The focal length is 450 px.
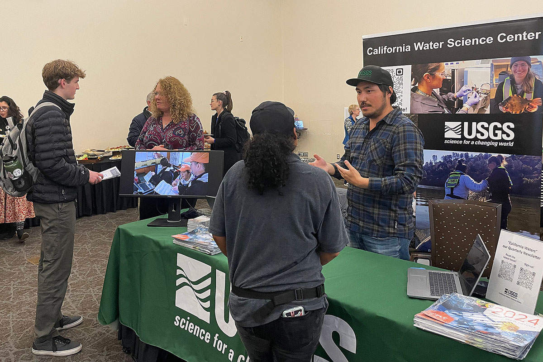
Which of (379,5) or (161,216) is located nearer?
(161,216)

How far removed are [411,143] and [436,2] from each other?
19.4 ft

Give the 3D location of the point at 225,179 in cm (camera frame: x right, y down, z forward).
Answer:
(-14, 0, 136)

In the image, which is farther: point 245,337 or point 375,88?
point 375,88

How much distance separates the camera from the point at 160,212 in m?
2.73

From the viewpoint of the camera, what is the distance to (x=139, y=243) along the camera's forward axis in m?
2.33

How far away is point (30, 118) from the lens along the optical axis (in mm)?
2273

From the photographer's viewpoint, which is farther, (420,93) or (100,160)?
(100,160)

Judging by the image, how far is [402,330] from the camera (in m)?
1.38

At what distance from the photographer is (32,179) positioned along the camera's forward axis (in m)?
2.35

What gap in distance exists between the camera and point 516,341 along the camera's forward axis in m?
1.17

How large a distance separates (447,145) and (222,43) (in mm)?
5718

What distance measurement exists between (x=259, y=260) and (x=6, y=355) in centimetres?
198

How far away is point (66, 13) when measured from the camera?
6.15m

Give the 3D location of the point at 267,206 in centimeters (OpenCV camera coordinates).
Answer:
(-1, 7, 127)

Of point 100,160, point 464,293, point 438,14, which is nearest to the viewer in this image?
point 464,293

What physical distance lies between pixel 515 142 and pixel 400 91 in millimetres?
899

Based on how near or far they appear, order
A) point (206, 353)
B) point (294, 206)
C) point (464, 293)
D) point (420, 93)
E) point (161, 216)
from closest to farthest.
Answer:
point (294, 206), point (464, 293), point (206, 353), point (161, 216), point (420, 93)

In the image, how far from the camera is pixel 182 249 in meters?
2.12

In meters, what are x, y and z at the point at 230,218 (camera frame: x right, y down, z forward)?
(-0.12, 0.11, 1.34)

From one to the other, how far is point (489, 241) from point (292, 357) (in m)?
1.16

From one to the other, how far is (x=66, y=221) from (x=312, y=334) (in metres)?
1.65

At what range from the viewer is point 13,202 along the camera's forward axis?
467cm
